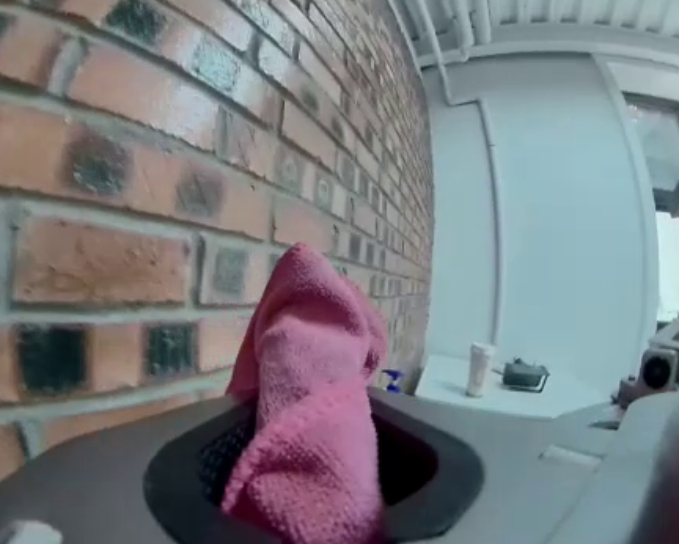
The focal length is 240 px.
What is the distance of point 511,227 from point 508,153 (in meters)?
0.443

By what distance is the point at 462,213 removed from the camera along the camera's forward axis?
4.292 feet

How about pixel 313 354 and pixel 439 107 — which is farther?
pixel 439 107

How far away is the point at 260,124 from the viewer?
203 millimetres

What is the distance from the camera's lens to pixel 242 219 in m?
0.195

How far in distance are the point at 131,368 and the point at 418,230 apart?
972 mm

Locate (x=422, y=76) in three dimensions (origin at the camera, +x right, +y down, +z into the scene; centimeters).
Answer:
(60.1, -131.7, 134.1)

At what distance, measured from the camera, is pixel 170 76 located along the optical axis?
0.387ft

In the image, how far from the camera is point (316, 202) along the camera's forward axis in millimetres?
298

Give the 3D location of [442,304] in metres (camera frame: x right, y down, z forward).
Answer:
(0.588, 0.180, 1.322)

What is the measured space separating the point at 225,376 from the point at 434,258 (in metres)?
1.352

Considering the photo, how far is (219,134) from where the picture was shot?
165mm

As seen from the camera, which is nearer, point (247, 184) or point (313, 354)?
point (313, 354)

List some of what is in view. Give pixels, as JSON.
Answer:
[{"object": "cloth", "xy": [311, 412]}]

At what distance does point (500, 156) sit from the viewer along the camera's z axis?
3.969 ft

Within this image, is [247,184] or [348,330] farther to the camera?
[247,184]

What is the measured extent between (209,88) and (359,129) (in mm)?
318

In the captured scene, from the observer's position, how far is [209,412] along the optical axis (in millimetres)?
72
